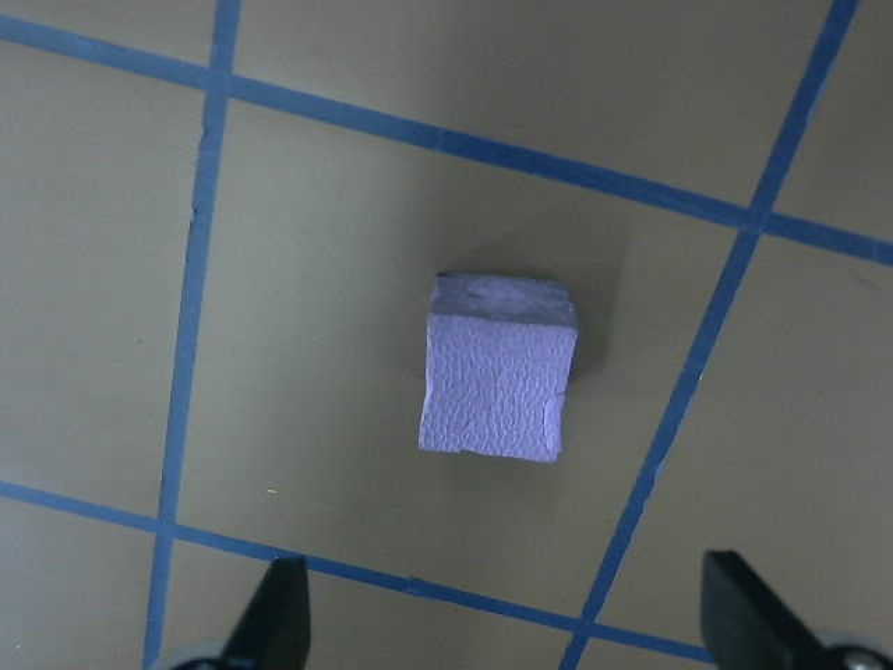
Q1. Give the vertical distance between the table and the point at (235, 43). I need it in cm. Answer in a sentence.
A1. It's 0.0 centimetres up.

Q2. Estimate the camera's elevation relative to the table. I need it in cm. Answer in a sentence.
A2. The camera is at 28.9 centimetres.

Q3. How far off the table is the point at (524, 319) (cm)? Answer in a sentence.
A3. Its height is 5.8 centimetres.

